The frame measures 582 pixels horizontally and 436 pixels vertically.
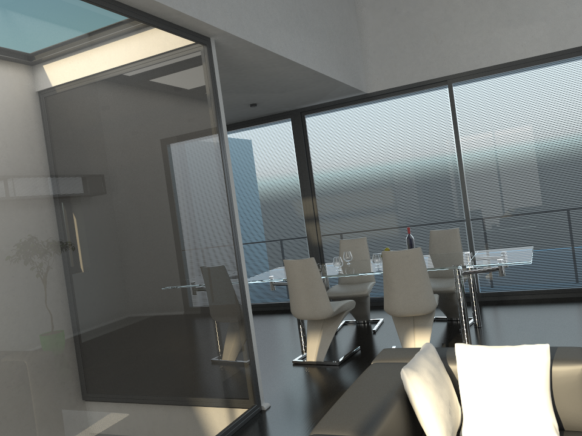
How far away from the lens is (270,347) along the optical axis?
18.3 feet

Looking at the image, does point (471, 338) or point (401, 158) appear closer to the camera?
point (471, 338)

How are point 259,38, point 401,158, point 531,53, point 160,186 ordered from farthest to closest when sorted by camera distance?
point 401,158
point 531,53
point 259,38
point 160,186

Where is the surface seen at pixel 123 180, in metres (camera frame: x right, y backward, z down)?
(-0.90, -2.88, -0.20)

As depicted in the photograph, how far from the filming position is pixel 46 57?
2.51 m

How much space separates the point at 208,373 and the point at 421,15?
5009mm

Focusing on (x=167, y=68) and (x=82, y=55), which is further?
(x=167, y=68)

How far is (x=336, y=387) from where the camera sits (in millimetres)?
4149

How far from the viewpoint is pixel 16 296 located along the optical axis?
2.23m

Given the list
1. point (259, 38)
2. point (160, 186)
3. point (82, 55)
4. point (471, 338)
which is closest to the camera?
point (82, 55)

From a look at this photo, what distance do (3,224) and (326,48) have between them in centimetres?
410

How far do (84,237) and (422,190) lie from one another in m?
4.80

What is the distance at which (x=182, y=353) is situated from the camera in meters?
3.17

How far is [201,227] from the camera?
348 cm

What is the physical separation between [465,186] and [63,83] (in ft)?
16.2

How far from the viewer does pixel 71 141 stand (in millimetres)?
2592

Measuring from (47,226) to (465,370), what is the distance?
193 cm

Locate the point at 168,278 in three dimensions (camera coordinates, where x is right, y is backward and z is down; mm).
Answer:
(-713, -3125, 354)

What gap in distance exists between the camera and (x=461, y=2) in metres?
6.21

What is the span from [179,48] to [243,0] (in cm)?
84

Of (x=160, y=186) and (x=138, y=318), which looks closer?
(x=138, y=318)

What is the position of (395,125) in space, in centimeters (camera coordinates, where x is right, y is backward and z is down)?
(129, -664, -114)

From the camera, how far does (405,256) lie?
14.2 ft
